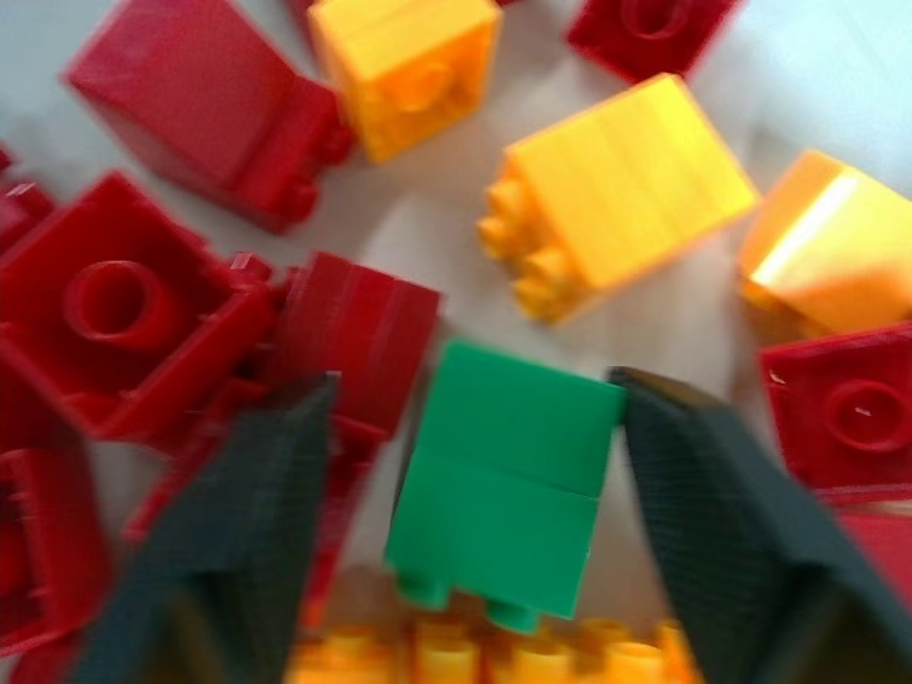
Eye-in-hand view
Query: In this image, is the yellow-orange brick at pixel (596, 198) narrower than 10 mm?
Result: No
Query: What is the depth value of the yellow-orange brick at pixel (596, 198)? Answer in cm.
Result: 10.0 cm
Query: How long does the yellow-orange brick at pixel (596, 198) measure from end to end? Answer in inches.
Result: 1.9 in
